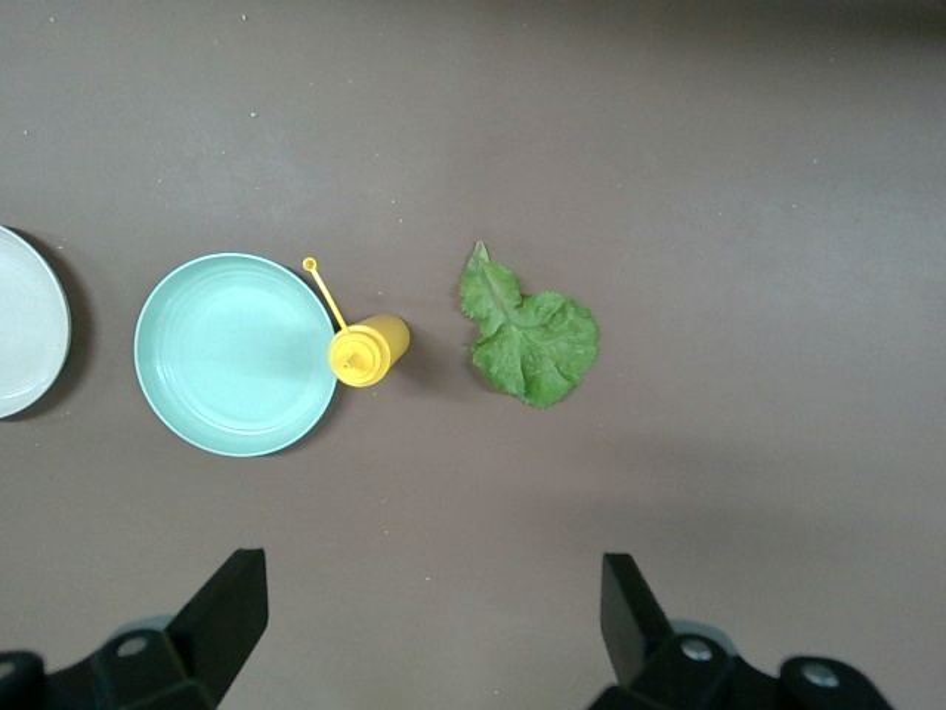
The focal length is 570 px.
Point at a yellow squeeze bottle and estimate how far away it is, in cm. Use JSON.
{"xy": [367, 351], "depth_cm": 42.1}
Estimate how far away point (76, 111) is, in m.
0.546
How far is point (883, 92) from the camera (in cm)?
54.7
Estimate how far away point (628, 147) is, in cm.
55.2
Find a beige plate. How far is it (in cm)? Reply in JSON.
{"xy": [22, 339], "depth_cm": 56.2}
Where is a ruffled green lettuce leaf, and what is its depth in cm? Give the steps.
Location: (531, 333)
Endpoints: (460, 297), (584, 375)
Span in pixels = √((584 - 460)² + (375 - 297)²) = 146 px
True span ≈ 14.5 cm
Distance = focal length × true span / span in pixels = 570 × 14.5 / 146 = 56.6 cm
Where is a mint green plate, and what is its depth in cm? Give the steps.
Location: (234, 351)
Endpoints: (235, 253), (235, 456)
Span in pixels = 456 - 253 = 203 px
True span ≈ 19.8 cm
Distance = focal length × true span / span in pixels = 570 × 19.8 / 203 = 55.6 cm
